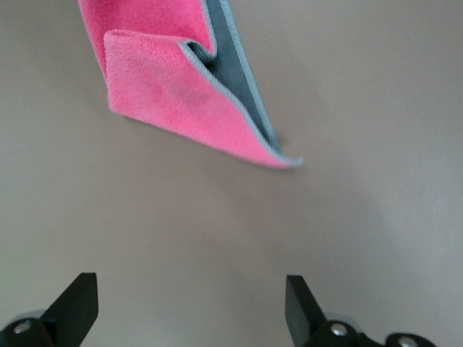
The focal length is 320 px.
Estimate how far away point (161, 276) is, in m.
0.356
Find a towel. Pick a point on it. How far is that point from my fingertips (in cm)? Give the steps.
Where the fingertips would meet: at (194, 281), depth ≈ 16.4 cm
Towel: at (159, 21), depth ≈ 27.0 cm
Ahead = object depth − fingertip depth = 27.0 − 16.4 = 10.6 cm
Right of the fingertips ≈ -3.7 cm
Down from the fingertips ≈ -18.2 cm
Distance = √(ahead² + right² + down²) = √(10.6² + (-3.7)² + (-18.2)²) = 21.4 cm
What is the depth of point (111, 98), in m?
0.273
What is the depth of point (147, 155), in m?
0.315
